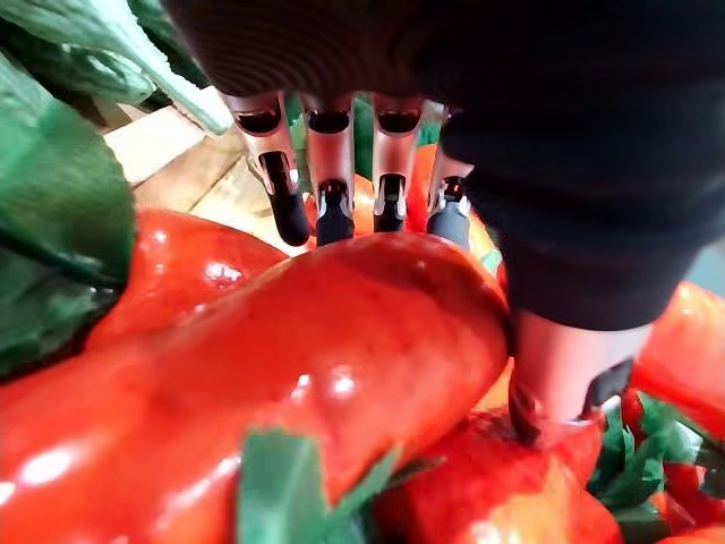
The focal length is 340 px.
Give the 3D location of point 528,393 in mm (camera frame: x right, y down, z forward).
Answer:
(38, 27, 83)

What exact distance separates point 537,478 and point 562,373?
30 millimetres

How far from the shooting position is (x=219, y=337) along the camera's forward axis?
0.065 meters

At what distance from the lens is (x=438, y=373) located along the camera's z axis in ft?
0.243

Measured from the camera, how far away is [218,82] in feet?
0.252

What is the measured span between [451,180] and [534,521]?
4.40 inches

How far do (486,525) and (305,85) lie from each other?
0.098m

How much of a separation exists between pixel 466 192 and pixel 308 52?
0.039m

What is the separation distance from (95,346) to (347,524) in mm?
65

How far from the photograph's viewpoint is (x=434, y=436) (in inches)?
3.00

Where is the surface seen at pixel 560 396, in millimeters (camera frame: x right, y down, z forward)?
(43, 26, 78)

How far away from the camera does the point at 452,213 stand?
0.139 meters

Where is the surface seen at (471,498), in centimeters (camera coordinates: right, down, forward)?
(2.2, 4.7, 7.5)

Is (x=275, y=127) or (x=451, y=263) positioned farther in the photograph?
(x=275, y=127)

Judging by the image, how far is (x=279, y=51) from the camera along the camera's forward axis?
6.3 cm

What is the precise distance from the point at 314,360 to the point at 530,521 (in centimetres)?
6.0

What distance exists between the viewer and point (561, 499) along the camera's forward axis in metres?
0.083

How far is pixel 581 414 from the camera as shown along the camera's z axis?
3.19 inches

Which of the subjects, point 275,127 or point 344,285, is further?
point 275,127

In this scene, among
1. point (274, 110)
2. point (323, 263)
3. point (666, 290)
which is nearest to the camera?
point (666, 290)

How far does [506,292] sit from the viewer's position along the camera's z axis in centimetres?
7.5

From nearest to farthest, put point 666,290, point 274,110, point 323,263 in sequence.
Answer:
point 666,290 → point 323,263 → point 274,110

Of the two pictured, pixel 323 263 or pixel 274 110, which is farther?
pixel 274 110
